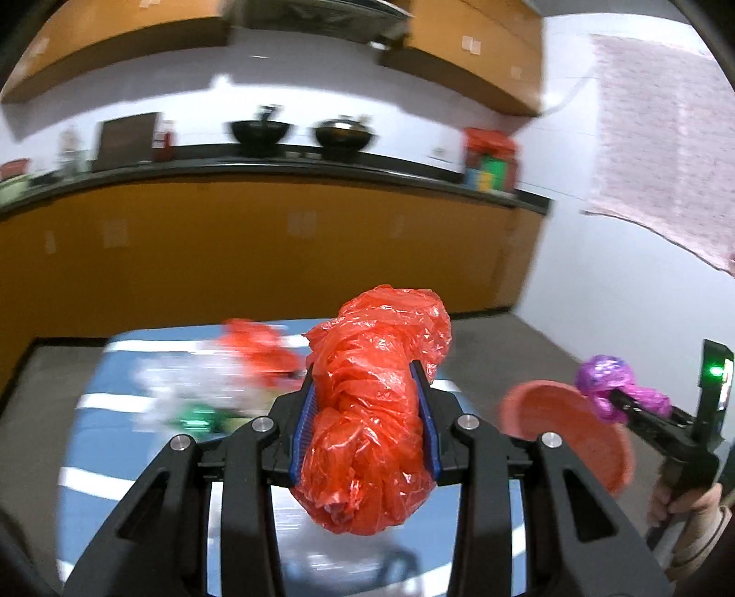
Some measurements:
> Which lies at a shorter distance from the camera: the crumpled red plastic bag located at column 372, row 413 or pixel column 173, row 98?
The crumpled red plastic bag located at column 372, row 413.
> Depth to pixel column 571, row 228, please. Measure in millimeters.
1386 mm.
> Estimate the true distance between pixel column 571, row 228 and the crumpled red plastic bag located at column 372, row 413. Measure in millimeters.
1880 mm.
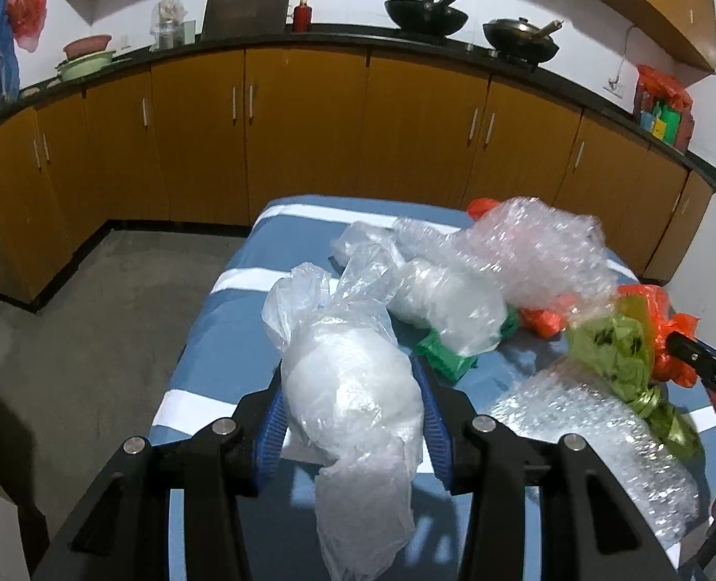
> Which lies at a shorter distance from the camera: the blue striped table located at column 234, row 353 or pixel column 230, row 502?
Pixel column 230, row 502.
> Depth to pixel column 160, row 357, please. Measure in millimeters.
749 mm.
> Estimate the true distance between the blue striped table located at column 234, row 353 and pixel column 224, row 235. Measure in millimeters.
1120 mm.
